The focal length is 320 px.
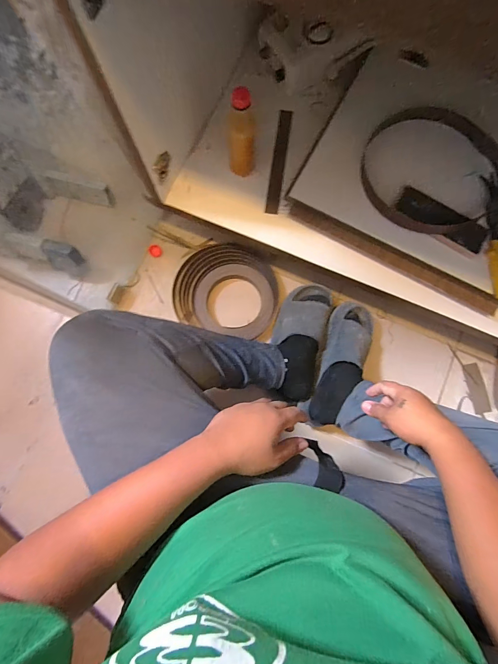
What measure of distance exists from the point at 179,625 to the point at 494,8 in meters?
0.94

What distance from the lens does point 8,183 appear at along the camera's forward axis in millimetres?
705

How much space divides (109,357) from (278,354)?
0.32 metres

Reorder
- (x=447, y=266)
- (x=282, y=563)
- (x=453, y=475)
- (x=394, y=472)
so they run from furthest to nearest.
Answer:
1. (x=394, y=472)
2. (x=447, y=266)
3. (x=453, y=475)
4. (x=282, y=563)

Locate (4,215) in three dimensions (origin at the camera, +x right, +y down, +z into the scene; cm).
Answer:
(-54.1, -25.8, 71.3)

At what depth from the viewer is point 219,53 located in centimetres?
67.2

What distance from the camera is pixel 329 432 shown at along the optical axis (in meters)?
0.72

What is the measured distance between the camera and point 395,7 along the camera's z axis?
0.61m

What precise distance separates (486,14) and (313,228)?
1.472 feet

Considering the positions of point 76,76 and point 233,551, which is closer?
point 233,551

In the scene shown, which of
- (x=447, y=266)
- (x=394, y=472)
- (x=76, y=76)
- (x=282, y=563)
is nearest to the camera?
(x=282, y=563)

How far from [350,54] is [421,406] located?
2.354ft

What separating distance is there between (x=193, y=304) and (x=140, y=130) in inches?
13.90

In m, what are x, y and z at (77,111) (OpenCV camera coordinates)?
(-0.238, -0.306, 0.447)

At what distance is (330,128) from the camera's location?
0.65 meters

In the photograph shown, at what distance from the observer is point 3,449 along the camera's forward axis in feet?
2.44

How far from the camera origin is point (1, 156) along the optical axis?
2.207ft

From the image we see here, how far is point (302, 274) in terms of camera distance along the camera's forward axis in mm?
766

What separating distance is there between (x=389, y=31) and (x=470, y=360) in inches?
27.95

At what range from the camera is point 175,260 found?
0.80 meters

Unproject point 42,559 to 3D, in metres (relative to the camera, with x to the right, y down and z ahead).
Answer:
(-0.185, 0.203, 0.289)

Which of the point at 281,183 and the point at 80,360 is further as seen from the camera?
the point at 281,183

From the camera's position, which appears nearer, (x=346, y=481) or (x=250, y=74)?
(x=346, y=481)
